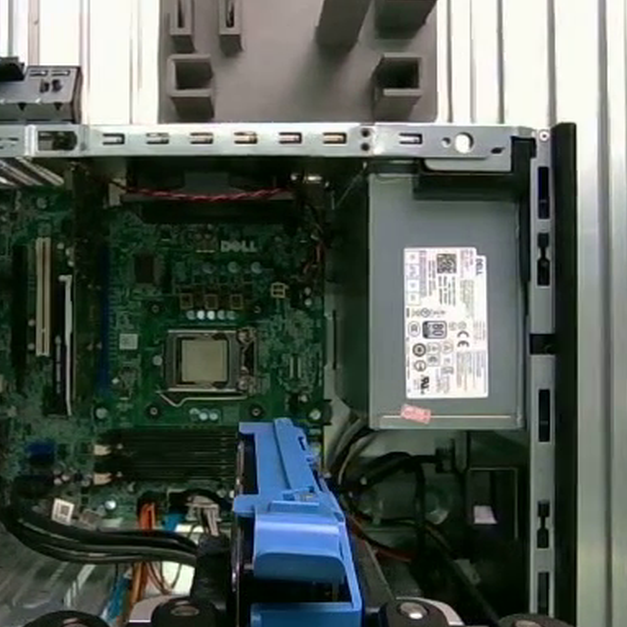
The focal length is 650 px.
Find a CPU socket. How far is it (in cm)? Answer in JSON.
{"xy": [205, 362], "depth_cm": 47.0}
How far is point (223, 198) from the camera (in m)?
0.328
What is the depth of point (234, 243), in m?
0.475
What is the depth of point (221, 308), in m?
0.473
